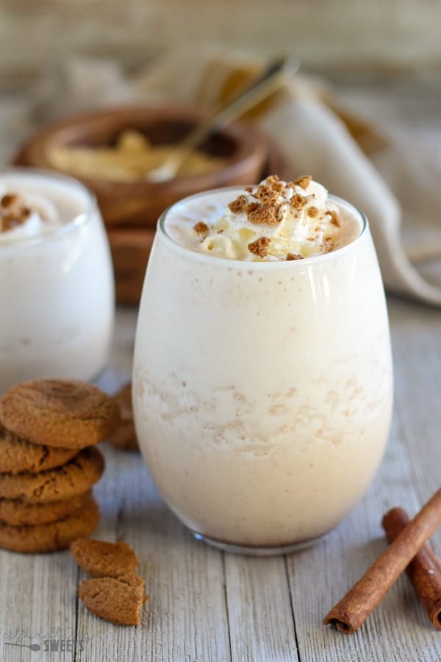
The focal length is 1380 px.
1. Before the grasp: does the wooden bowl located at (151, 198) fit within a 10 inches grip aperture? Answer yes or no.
Yes
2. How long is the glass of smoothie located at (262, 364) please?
That's around 4.9 inches.
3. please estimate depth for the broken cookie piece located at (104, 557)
Roughly 19.1 inches.
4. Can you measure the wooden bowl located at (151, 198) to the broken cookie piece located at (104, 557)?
approx 9.3 inches
